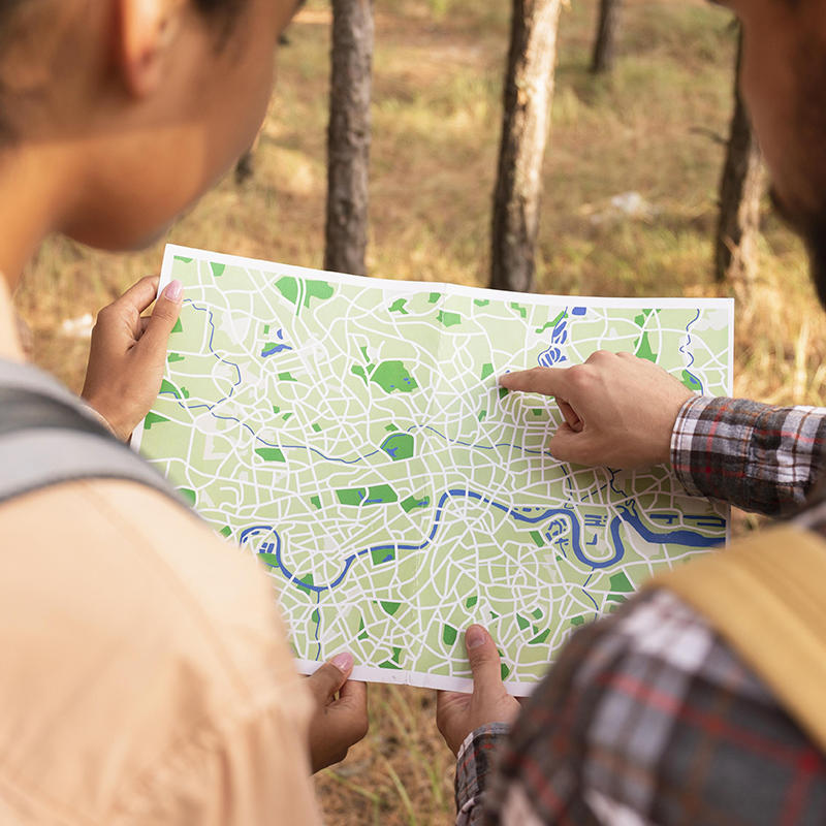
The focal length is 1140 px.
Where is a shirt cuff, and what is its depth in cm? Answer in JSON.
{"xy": [689, 442], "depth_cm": 111.9}
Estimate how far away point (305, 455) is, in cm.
116.9
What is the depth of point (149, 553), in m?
0.70
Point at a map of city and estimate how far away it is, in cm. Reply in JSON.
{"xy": [419, 457], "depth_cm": 117.3}
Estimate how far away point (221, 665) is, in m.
0.70
